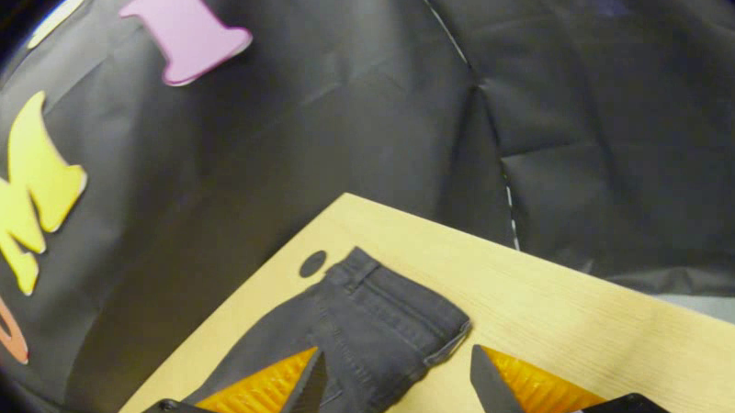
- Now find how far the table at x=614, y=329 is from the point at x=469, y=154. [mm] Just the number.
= 540
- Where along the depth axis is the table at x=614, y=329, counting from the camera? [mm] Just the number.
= 107
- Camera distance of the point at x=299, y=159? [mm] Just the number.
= 499
